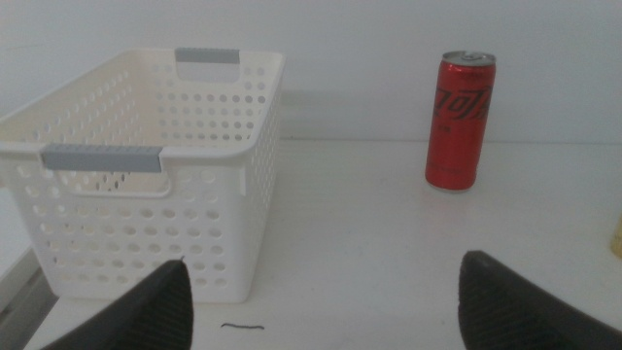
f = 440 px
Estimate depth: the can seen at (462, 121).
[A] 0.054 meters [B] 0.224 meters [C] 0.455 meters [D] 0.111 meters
[C]
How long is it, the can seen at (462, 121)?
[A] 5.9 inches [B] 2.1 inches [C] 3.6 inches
[A]
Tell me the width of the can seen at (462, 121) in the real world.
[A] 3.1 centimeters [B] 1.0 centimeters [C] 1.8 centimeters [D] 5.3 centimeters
[D]
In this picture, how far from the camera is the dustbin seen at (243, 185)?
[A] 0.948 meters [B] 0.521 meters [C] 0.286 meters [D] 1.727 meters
[C]
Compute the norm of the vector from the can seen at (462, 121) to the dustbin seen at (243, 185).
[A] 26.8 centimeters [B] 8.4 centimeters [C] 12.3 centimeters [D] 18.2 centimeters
[A]
